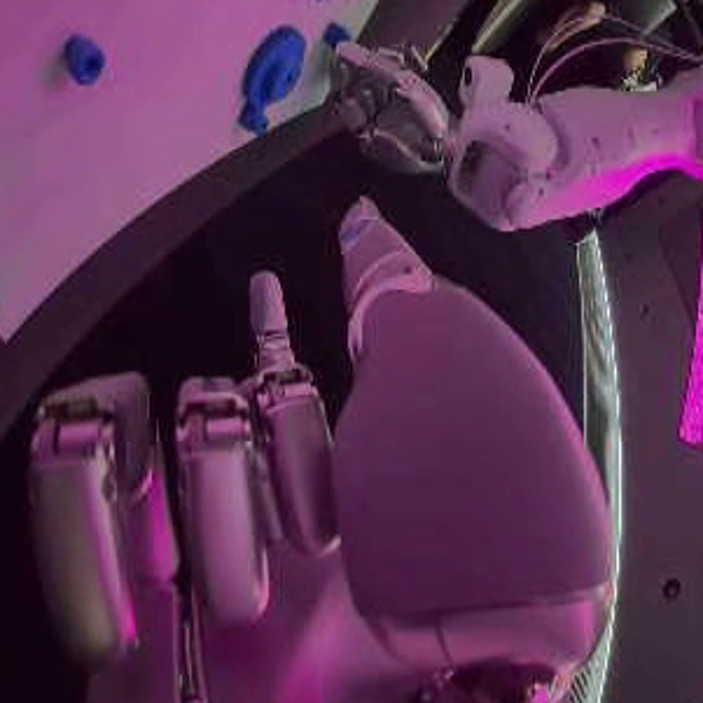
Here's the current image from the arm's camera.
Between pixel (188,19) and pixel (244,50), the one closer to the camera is pixel (188,19).
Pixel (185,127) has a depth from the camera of 18.0 cm.
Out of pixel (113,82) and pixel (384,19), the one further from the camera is pixel (384,19).
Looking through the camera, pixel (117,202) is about 16.8 cm away.
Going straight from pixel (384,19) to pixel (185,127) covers 27.6 cm.
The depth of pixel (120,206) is 17.3 cm.
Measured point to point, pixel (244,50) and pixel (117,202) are 11.9 cm apart.
